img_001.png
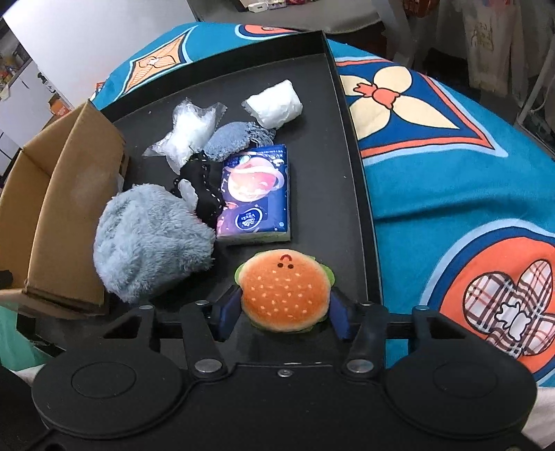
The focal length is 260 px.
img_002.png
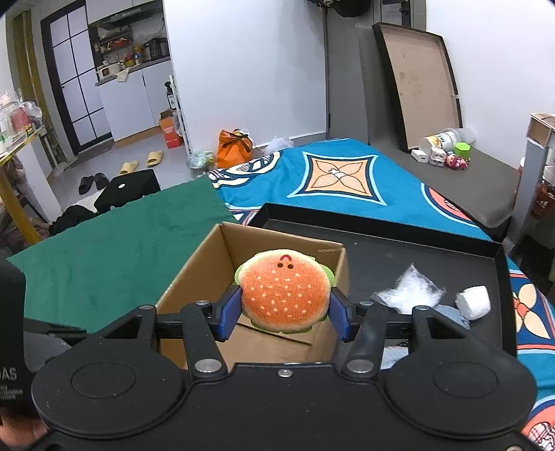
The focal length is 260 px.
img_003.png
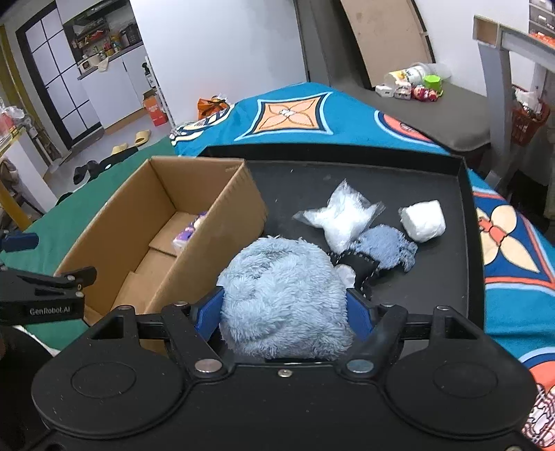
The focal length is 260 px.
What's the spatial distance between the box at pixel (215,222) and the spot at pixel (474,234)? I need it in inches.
9.8
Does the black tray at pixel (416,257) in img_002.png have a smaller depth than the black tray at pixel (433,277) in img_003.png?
Nope.
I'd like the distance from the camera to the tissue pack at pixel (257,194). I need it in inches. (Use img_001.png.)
6.7
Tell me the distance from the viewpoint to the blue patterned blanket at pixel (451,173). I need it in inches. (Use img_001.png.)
6.5
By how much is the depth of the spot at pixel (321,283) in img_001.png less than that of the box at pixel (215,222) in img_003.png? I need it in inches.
3.2
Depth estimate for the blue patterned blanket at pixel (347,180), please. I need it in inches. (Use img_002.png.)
19.8
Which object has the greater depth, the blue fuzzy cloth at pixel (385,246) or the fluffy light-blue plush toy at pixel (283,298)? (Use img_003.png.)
blue fuzzy cloth
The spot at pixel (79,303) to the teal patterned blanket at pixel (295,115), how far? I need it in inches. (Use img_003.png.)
18.7
